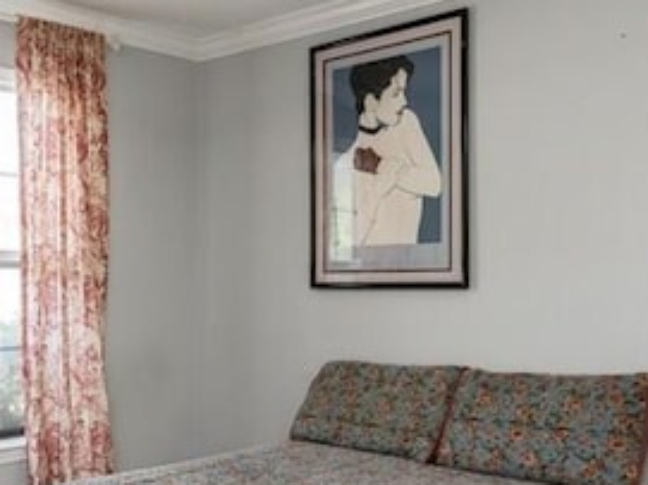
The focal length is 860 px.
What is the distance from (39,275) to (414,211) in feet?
5.31

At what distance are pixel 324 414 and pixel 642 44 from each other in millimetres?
1835

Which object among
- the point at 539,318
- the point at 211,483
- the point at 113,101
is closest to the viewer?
the point at 211,483

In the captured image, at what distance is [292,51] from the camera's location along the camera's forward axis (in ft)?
13.6

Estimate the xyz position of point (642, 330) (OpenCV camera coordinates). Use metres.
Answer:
(1.07, 0.30, 3.18)

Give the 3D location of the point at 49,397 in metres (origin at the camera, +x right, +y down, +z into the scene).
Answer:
(-1.19, 0.67, 3.58)

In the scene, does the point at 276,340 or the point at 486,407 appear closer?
the point at 486,407

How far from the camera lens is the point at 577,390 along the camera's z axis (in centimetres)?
314

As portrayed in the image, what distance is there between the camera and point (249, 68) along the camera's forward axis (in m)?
4.30

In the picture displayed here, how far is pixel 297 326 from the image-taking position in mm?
4089

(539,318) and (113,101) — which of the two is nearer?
(539,318)

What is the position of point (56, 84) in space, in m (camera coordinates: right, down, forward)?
(-1.19, -0.70, 3.67)

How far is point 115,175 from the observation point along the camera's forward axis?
4017 millimetres

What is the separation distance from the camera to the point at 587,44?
3306 mm

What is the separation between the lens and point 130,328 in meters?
4.05

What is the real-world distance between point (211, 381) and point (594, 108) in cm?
223

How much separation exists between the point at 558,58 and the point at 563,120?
0.23m

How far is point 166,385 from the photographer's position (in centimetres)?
422

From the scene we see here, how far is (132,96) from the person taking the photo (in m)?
4.10

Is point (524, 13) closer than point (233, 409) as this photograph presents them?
Yes

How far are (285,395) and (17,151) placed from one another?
1698mm

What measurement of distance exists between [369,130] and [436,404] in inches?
47.6

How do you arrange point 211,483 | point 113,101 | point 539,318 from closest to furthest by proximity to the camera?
point 211,483 < point 539,318 < point 113,101
